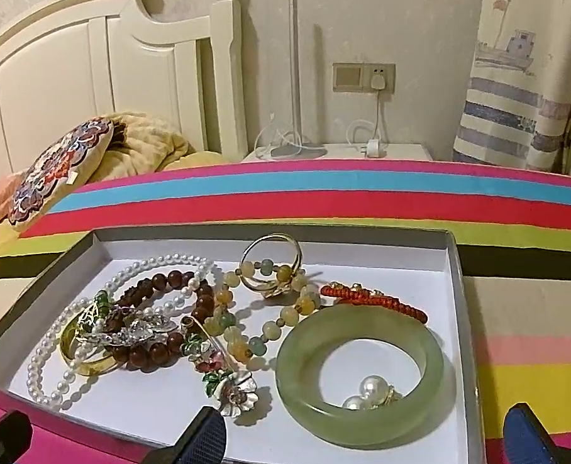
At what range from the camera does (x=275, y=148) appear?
1113 mm

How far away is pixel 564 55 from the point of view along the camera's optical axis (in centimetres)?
43.0

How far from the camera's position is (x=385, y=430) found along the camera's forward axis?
13.4cm

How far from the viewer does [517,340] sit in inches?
7.23

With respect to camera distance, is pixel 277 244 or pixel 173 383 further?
pixel 277 244

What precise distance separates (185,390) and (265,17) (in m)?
1.098

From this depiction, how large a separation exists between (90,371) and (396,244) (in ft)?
0.685

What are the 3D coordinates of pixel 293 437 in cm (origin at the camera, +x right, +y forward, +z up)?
(0.1, 15.1, -8.8)

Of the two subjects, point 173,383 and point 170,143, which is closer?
point 173,383

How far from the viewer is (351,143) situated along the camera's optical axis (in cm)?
112.7

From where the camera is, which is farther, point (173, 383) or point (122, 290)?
point (122, 290)

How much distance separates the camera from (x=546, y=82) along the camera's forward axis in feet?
1.608

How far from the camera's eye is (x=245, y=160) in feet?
3.671

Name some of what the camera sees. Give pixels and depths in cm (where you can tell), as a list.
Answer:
- shallow grey box (466, 334): 15.7 cm
- gold ring (272, 249)
- pearl necklace (49, 359)
- dark red bead bracelet (156, 356)
- green jade bangle (300, 397)

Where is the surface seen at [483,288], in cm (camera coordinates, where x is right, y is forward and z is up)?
(13.0, 23.0, -3.4)

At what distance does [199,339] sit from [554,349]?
7.88 inches

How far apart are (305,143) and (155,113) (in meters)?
0.494

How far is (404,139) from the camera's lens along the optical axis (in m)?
1.102
